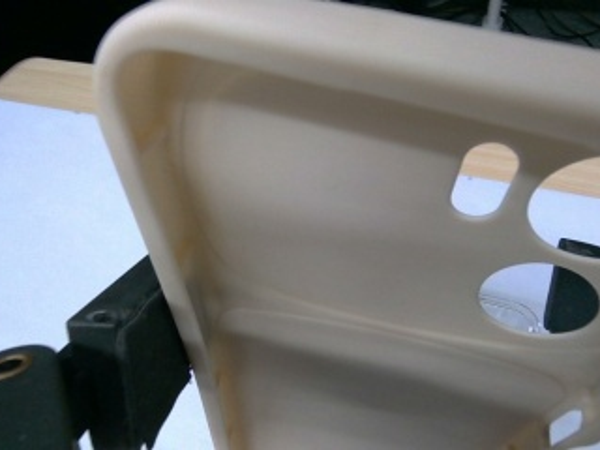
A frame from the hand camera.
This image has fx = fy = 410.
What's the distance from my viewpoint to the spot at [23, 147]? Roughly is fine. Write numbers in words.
forty-three centimetres
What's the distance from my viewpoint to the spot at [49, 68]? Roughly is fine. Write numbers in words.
fifty-two centimetres
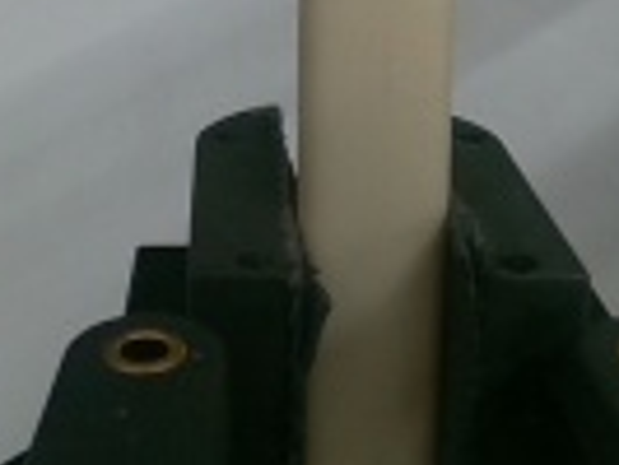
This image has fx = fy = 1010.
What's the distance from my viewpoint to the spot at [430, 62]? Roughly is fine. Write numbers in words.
eight centimetres
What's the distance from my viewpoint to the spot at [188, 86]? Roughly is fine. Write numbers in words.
twenty-six centimetres
